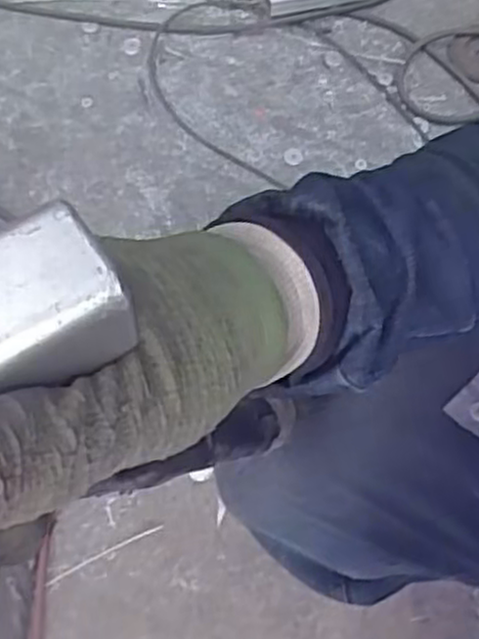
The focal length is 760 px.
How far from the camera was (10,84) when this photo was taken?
3.551 ft

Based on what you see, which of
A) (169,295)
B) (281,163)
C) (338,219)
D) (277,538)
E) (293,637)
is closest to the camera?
(169,295)

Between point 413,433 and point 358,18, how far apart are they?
82.8 centimetres

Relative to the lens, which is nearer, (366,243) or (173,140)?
(366,243)

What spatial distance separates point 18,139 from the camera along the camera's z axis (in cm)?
104.9

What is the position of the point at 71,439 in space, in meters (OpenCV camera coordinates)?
(-0.038, 0.027, 0.180)

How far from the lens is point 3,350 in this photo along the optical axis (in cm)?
17.4

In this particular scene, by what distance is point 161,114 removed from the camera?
107.4cm

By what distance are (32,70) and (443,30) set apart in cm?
62.0

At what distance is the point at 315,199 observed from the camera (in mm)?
292

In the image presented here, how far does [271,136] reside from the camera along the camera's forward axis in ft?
3.474

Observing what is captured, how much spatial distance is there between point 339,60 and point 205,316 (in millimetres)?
981

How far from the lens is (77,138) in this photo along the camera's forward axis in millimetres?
1047

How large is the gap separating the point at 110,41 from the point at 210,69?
0.155m

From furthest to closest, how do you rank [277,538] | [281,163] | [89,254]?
[281,163] → [277,538] → [89,254]

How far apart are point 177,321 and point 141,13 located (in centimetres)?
105.0

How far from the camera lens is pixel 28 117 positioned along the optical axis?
106.0 cm

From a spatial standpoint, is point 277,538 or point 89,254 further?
point 277,538

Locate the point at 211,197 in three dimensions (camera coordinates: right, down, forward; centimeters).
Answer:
(-3.7, -16.5, 102.1)

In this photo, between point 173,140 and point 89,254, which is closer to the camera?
point 89,254

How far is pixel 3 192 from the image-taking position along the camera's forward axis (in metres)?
1.013

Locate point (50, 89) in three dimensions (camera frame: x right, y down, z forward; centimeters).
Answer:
(-26.7, -32.7, 108.0)

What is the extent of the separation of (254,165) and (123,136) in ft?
0.614
